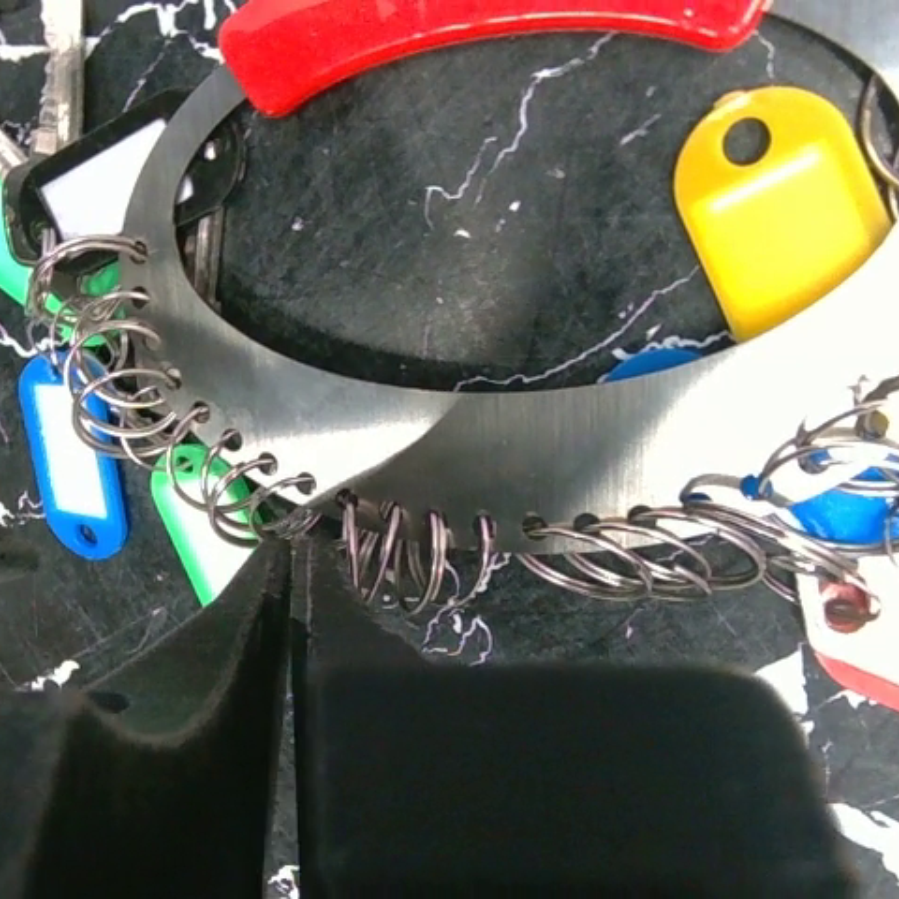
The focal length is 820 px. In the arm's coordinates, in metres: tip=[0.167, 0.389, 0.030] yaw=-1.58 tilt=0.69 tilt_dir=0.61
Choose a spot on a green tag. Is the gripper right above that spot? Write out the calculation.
Green tag: at (195, 538)
Where the gripper would land: (321, 526)
Gap right in the image ≈ -0.025 m
Gap up in the image ≈ -0.004 m
Image right, in the arm's axes = (cos(yaw), sin(yaw)) = (cos(-1.58), sin(-1.58)) = (-0.009, -1.000)
Image up, in the arm's axes = (-sin(yaw), cos(yaw)) = (1.000, -0.009)
Move = gap right * image right + gap up * image up = -0.025 * (-0.009, -1.000) + (-0.004) * (1.000, -0.009) = (-0.004, 0.025) m
Goal = tip + move = (0.167, 0.389) + (-0.004, 0.025) = (0.163, 0.414) m
Length of the move = sqrt((-0.004)^2 + 0.025^2) = 0.025 m
Lined up (within 0.02 m)? 0.025 >= 0.02, so no
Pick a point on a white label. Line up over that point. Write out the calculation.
White label: at (70, 482)
Where the gripper would land: (321, 526)
Gap right in the image ≈ -0.059 m
Gap up in the image ≈ 0.002 m
Image right, in the arm's axes = (cos(yaw), sin(yaw)) = (cos(-1.58), sin(-1.58)) = (-0.009, -1.000)
Image up, in the arm's axes = (-sin(yaw), cos(yaw)) = (1.000, -0.009)
Move = gap right * image right + gap up * image up = -0.059 * (-0.009, -1.000) + 0.002 * (1.000, -0.009) = (0.003, 0.059) m
Goal = tip + move = (0.167, 0.389) + (0.003, 0.059) = (0.170, 0.448) m
Length of the move = sqrt(0.003^2 + 0.059^2) = 0.059 m
Lined up before moving (within 0.02 m)? 0.059 >= 0.02, so no
